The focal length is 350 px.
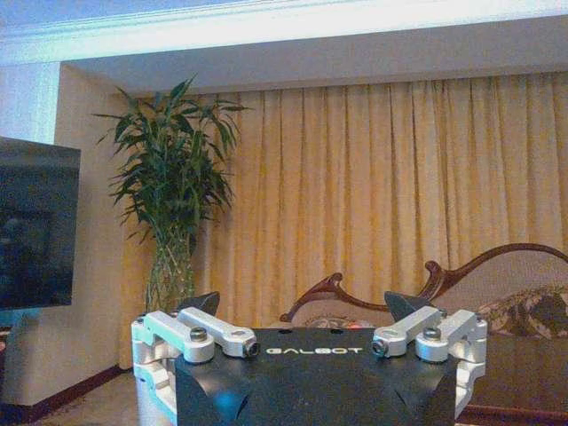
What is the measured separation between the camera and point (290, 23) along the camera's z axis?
2040mm

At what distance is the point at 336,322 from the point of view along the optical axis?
6.038 feet

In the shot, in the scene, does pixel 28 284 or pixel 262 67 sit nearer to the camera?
pixel 28 284

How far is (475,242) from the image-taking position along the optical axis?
254.8 centimetres

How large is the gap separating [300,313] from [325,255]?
0.683 metres

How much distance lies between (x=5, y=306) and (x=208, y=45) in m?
1.853

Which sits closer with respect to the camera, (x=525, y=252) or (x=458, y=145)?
(x=525, y=252)

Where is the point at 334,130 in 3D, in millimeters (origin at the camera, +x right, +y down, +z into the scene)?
(383, -683, 2760)

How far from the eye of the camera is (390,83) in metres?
2.724

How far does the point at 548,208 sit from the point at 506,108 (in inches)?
31.03

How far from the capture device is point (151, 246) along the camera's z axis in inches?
112.30

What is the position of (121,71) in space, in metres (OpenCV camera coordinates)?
(-1.159, -1.029, 2.445)

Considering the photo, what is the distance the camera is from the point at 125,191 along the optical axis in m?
2.074

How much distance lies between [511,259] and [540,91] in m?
1.449

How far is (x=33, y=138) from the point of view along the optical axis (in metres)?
2.264

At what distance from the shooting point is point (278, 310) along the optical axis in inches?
107.06

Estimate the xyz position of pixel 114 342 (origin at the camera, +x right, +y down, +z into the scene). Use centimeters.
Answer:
(-138.8, 101.1, 280.8)

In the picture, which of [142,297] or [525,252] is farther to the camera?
[142,297]

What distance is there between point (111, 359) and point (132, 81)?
2183mm

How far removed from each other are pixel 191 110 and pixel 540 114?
2.501m

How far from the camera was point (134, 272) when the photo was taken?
2.882 meters
